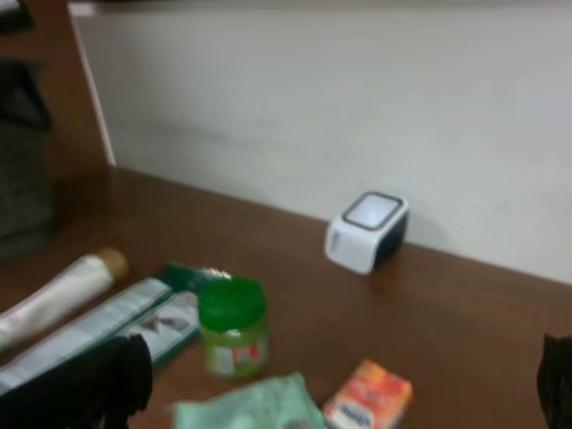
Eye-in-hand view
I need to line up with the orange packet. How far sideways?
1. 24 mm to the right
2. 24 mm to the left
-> 1
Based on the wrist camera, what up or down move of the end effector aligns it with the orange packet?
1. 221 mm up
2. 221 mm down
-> 2
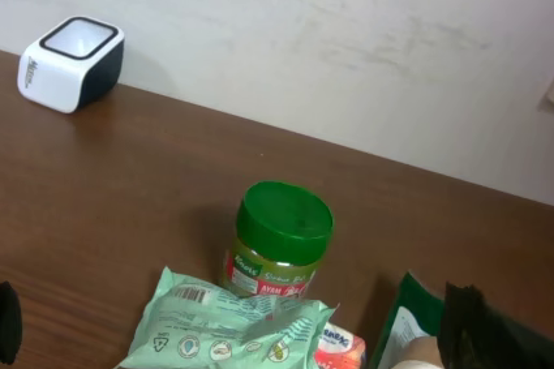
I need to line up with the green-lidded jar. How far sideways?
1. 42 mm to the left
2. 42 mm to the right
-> 2
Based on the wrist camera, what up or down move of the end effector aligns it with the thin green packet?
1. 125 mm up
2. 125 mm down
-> 2
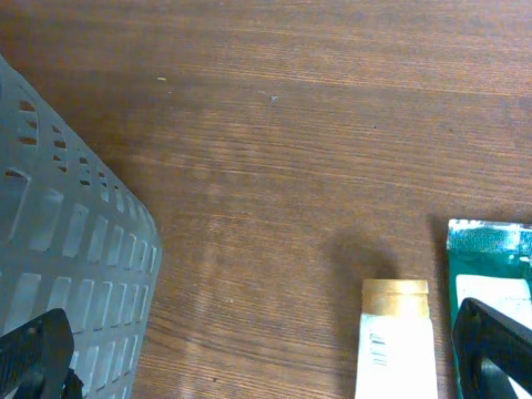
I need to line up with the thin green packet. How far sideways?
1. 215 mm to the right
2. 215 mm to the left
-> 1
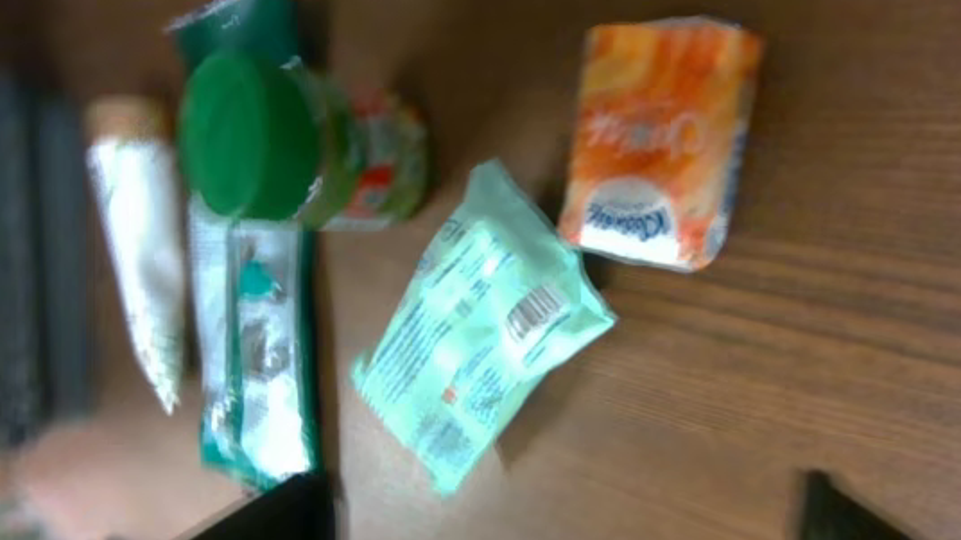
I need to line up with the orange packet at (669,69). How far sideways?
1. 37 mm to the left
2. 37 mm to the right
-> 2
